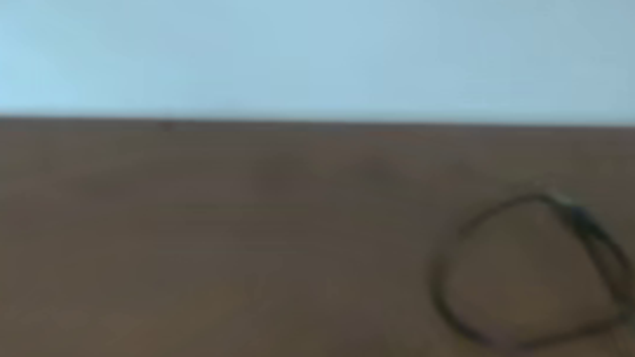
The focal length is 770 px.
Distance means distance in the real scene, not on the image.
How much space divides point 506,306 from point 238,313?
0.585 ft

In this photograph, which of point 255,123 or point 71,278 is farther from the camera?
point 255,123

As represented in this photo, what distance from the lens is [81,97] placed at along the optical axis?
679mm

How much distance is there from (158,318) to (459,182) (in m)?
0.269

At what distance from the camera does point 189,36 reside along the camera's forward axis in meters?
0.649

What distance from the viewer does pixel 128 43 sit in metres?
0.650

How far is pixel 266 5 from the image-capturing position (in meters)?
0.636

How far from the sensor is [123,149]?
646 millimetres

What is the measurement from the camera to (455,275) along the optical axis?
54.4 centimetres

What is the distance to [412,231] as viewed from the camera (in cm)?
57.8

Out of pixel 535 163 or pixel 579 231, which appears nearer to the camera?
pixel 579 231

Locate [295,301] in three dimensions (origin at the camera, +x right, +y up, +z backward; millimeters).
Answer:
(-15, -81, -517)

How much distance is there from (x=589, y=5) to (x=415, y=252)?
10.84 inches

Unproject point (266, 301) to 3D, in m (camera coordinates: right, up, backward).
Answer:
(-0.034, -0.080, -0.515)

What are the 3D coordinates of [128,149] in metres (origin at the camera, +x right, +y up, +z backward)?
(-0.161, 0.026, -0.646)

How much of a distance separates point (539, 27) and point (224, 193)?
1.014 ft

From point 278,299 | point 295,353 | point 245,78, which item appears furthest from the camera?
point 245,78

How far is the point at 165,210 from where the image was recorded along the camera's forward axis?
1.913ft

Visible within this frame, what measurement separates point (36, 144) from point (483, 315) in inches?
15.27

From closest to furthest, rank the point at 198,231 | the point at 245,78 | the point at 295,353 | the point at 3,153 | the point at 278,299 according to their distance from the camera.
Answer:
the point at 295,353 < the point at 278,299 < the point at 198,231 < the point at 3,153 < the point at 245,78

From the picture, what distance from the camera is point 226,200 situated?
1.960 ft

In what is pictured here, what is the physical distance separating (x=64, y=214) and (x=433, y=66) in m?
0.336
